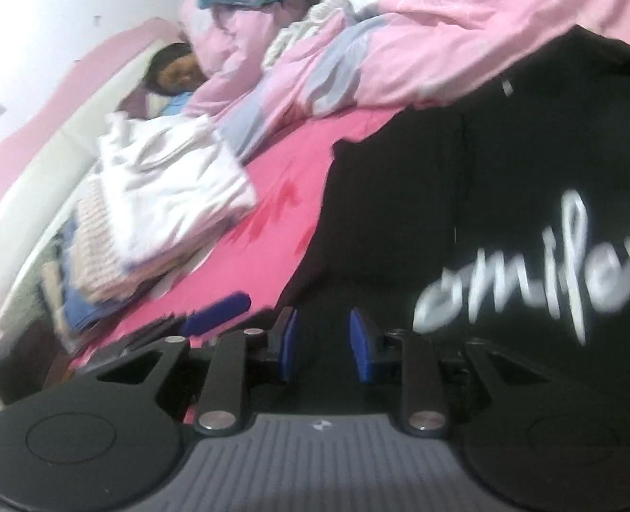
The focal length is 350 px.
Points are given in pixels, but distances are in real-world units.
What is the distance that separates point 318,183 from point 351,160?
0.210 ft

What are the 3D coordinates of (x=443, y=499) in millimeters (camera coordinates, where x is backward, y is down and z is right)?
(-40, 36, 18)

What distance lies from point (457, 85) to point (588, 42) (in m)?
0.152

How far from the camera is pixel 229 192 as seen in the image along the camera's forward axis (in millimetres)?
521

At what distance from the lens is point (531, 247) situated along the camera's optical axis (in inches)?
8.05

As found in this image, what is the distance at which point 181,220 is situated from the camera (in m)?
0.499

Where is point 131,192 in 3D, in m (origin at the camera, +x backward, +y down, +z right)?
(-0.495, -0.094, -0.287)

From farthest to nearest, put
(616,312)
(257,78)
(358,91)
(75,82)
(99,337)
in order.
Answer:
(75,82) > (257,78) > (99,337) > (358,91) > (616,312)

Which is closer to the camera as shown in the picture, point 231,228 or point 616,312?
point 616,312

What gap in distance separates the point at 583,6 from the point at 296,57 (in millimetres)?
518

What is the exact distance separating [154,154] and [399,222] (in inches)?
17.06

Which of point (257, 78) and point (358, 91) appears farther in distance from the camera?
point (257, 78)

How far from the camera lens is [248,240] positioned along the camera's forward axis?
47.4 centimetres

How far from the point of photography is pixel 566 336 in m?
0.159

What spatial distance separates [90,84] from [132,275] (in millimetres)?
997

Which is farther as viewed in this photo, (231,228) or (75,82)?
(75,82)

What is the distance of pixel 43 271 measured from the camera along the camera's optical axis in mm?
658

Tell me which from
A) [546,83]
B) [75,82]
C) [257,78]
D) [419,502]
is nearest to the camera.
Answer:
[419,502]

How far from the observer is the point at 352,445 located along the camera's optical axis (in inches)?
2.00

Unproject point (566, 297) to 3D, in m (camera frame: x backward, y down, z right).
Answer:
(-0.171, 0.028, 0.148)

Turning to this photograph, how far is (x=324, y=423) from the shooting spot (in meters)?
0.056

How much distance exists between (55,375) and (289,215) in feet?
2.362

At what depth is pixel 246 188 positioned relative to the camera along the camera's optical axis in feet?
1.791
